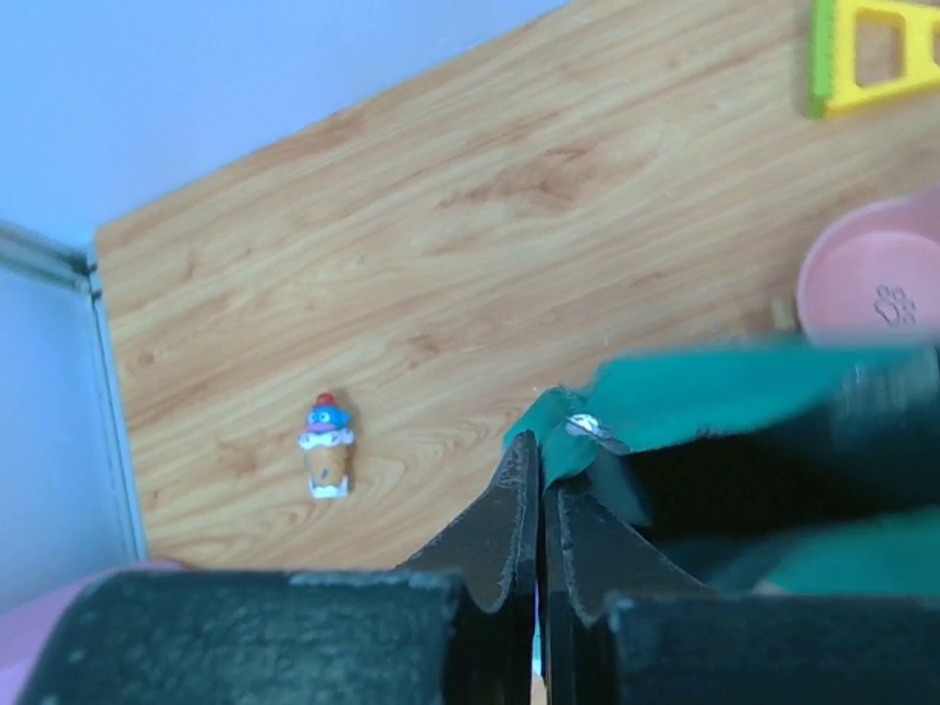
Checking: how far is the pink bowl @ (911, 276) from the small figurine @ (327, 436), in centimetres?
Just about 43 cm.

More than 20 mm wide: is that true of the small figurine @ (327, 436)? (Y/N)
Y

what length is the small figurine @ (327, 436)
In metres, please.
It's about 0.08 m long.

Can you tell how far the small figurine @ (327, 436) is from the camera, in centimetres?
Roughly 50 cm.

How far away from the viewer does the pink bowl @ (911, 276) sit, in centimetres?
It's roughly 44 cm from the lens.

